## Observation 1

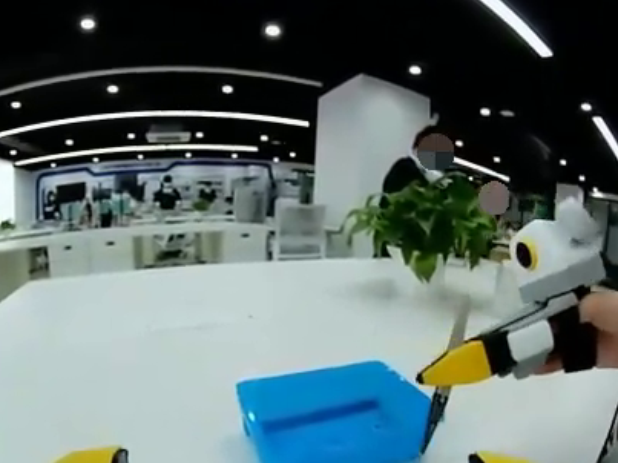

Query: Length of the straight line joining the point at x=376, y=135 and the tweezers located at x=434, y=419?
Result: 3.4 metres.
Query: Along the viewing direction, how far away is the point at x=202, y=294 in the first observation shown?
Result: 0.7 metres.
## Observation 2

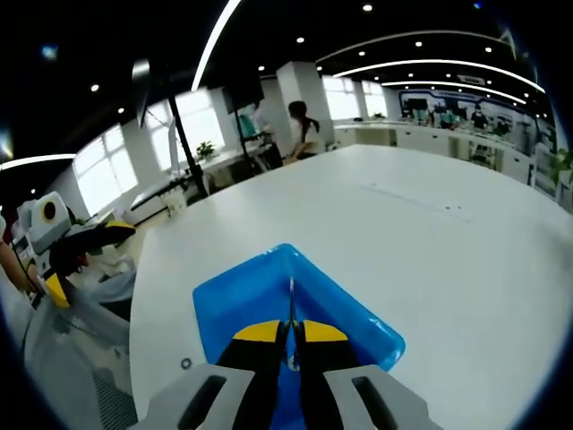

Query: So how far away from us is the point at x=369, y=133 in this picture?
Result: 2.7 metres.
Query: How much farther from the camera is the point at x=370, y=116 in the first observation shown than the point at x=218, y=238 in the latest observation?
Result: 2.9 metres.
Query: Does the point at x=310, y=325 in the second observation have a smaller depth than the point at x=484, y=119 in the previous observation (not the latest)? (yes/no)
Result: Yes.
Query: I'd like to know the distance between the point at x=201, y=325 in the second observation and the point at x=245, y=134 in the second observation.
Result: 1.9 metres.
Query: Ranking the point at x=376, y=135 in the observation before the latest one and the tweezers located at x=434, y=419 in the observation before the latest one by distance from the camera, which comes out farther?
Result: The point at x=376, y=135 in the observation before the latest one.
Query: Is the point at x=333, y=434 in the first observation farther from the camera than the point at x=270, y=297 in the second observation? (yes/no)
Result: Yes.
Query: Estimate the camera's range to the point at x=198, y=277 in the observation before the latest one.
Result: 0.9 metres.
